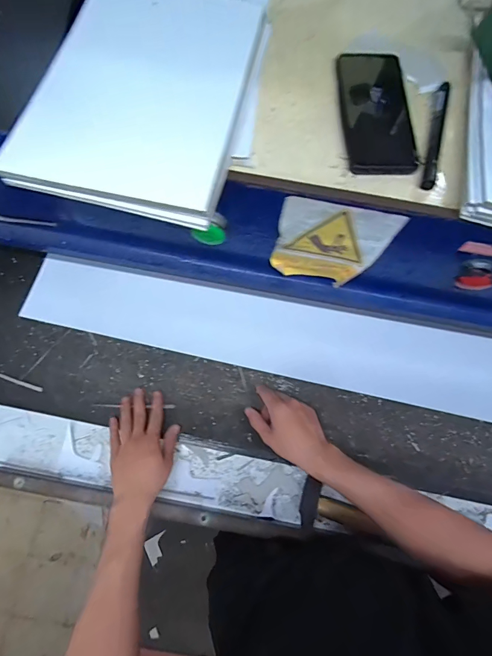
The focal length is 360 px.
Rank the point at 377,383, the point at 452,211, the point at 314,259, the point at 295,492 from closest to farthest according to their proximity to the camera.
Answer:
1. the point at 452,211
2. the point at 314,259
3. the point at 295,492
4. the point at 377,383

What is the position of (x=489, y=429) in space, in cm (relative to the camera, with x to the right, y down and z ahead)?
(41.7, 17.4, 61.7)

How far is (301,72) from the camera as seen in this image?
0.419 metres

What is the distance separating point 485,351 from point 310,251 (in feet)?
1.603

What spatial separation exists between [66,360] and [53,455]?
0.159 meters

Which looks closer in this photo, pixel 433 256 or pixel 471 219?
pixel 471 219

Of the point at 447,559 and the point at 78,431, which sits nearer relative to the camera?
the point at 447,559

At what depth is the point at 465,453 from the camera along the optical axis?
609 mm

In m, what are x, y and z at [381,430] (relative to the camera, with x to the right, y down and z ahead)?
(0.232, 0.175, 0.617)

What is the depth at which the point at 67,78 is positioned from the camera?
1.239 feet

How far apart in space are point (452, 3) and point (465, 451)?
0.652 m

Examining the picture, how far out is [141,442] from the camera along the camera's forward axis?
21.81 inches

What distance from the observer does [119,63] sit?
395mm

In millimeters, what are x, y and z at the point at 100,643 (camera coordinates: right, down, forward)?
(-151, 326, 374)

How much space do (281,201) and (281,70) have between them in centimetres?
16.8

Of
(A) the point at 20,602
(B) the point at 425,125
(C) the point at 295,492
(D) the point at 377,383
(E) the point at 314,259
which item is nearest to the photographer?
(B) the point at 425,125

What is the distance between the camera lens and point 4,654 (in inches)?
51.30

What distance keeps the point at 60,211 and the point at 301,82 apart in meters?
0.359

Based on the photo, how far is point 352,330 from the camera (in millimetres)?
875

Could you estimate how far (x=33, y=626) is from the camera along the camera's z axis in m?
1.340

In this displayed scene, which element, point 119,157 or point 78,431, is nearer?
point 119,157

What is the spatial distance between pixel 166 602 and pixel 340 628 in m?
1.161

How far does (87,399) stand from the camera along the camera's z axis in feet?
2.013
